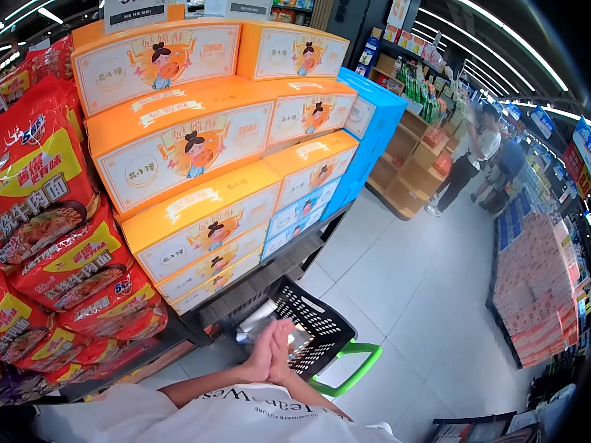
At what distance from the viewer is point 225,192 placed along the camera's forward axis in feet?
1.129

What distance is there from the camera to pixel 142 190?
0.260 meters

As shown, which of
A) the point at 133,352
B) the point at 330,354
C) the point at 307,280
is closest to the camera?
the point at 133,352

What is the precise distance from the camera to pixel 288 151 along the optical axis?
0.445 meters

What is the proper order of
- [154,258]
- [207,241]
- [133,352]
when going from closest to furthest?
[154,258] → [207,241] → [133,352]

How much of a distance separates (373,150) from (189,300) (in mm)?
683

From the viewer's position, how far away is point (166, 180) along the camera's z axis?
28.3 centimetres

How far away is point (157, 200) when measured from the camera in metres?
0.300

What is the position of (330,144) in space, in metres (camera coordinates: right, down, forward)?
(0.084, -0.178, 0.506)

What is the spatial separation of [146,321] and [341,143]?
60.6cm

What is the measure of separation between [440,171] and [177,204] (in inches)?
87.92

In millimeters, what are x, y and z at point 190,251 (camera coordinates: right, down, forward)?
(-171, 49, 340)

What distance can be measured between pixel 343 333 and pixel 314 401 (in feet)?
1.804

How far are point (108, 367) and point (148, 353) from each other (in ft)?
0.628

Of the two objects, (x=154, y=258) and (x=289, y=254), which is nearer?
(x=154, y=258)

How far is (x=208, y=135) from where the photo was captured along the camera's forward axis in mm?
284

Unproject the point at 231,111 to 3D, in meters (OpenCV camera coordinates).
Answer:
(-0.084, -0.155, 0.282)

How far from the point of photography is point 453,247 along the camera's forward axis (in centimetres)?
231.9

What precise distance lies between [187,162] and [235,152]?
0.294 ft

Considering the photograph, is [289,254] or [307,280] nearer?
[289,254]

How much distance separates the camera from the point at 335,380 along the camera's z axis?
0.562m

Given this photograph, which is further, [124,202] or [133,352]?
[133,352]

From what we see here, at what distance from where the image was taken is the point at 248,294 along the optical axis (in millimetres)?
937
